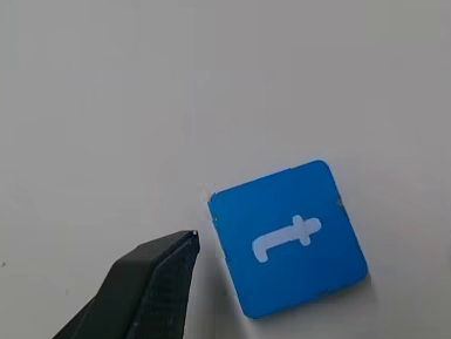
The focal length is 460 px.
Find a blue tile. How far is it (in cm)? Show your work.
Pixel: (287, 238)
Endpoints: (267, 176), (309, 301)
Size in the image = √((309 − 267)² + (301 − 176)²) = 132 px
Physical size ≈ 2.9 cm
Distance = focal length × physical size ÷ size in the image = 460 × 2.9 ÷ 132 = 10.1 cm
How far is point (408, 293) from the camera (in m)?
0.108
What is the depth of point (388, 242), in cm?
11.2
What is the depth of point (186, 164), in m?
0.120
